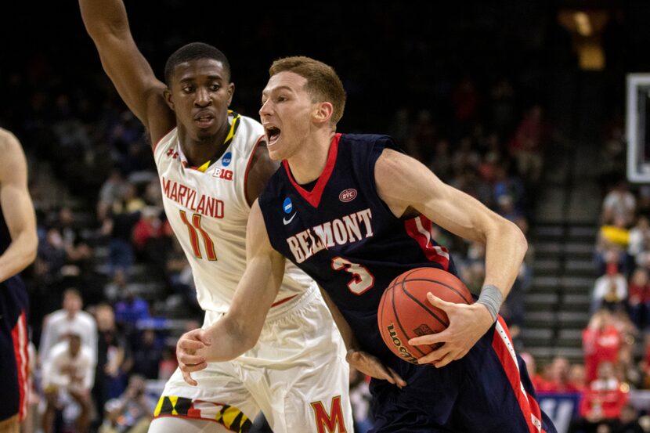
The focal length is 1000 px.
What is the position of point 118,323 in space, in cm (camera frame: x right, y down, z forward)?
(-284, 148, 1377)

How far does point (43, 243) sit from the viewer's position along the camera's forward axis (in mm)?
14984

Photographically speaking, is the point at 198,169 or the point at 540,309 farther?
the point at 540,309

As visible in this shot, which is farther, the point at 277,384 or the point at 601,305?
the point at 601,305

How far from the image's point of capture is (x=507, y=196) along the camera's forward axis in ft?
55.4

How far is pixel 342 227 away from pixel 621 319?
10.8 metres

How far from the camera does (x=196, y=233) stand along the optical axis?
4.75 metres

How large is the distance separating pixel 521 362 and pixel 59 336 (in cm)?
914

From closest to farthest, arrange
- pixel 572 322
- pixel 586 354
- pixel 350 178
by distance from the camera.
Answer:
pixel 350 178, pixel 586 354, pixel 572 322

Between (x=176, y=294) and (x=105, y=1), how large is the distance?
1099 cm

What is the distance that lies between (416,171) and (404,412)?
0.97 meters

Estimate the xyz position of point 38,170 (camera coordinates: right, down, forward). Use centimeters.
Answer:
(-527, -85, 1842)

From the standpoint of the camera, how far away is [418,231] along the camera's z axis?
4043 mm

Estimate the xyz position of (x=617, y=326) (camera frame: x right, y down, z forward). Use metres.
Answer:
(4.04, 1.51, 13.80)

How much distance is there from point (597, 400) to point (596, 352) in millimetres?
1851

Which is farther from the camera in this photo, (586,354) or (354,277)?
(586,354)

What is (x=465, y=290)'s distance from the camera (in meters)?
3.82

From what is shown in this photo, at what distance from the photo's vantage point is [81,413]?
11.8m

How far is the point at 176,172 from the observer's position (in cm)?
480

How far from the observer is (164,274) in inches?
631

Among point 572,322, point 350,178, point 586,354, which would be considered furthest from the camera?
point 572,322

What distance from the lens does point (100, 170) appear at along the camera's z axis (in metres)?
17.8

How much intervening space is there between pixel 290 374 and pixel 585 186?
49.1 feet
